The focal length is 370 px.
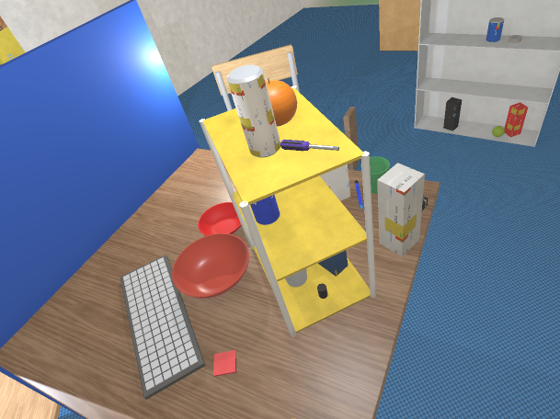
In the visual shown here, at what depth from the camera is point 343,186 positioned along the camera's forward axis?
103.0 centimetres

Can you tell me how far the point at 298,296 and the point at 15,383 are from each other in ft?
3.499

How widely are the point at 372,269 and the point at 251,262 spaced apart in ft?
1.127

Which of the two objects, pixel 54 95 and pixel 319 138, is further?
pixel 54 95

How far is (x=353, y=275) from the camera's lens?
865 mm

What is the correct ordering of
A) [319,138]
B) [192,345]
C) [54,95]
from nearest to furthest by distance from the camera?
[319,138], [192,345], [54,95]

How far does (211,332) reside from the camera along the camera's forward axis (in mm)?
844

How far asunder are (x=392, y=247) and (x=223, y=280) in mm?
426

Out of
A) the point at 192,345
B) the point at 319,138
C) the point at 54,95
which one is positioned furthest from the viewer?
the point at 54,95

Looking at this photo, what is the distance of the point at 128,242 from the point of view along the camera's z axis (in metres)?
1.125

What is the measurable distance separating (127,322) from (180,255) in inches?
7.84

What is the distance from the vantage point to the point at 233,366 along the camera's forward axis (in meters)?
0.770

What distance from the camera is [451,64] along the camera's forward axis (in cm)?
233.7

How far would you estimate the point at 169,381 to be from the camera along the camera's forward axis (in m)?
0.766

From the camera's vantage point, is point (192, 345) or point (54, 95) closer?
point (192, 345)

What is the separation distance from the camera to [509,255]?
1.713m

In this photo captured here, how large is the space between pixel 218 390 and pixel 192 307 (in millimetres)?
220

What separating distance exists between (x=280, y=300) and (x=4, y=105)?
74.8 cm

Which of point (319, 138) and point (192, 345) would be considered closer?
point (319, 138)

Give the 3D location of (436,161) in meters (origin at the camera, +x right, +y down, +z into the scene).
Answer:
(0.994, -0.306, 2.303)

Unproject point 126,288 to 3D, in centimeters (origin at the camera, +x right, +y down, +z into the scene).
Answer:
(-39.2, 20.4, 97.0)

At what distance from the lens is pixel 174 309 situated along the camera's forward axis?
891mm

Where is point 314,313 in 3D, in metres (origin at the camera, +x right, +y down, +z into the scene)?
(0.076, 0.231, 0.815)
